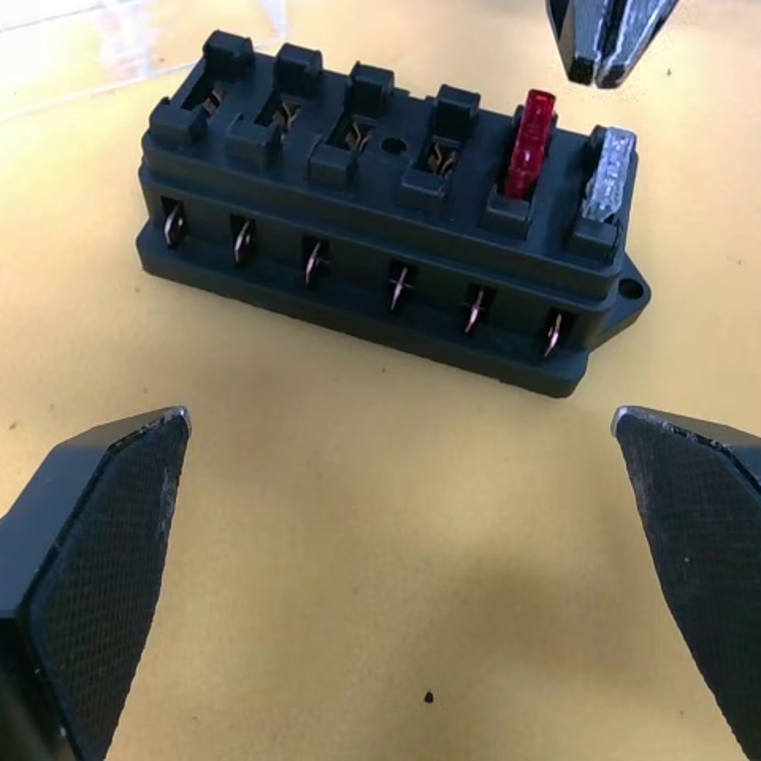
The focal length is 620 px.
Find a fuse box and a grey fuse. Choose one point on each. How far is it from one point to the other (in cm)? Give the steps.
Fuse box: pixel (384, 224), depth ≈ 11.2 cm
Grey fuse: pixel (606, 170), depth ≈ 11.0 cm
Difference in the image plane ≈ 4.1 cm
Depth difference = 11.2 − 11.0 = 0.2 cm
Total distance = √(difference in the image plane² + depth difference²) = √(4.1² + 0.2²) = 4.1 cm
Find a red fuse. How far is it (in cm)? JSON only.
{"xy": [533, 145], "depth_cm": 11.4}
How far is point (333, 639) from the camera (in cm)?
9.8
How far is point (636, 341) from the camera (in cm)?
13.0
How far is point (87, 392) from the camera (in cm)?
11.8
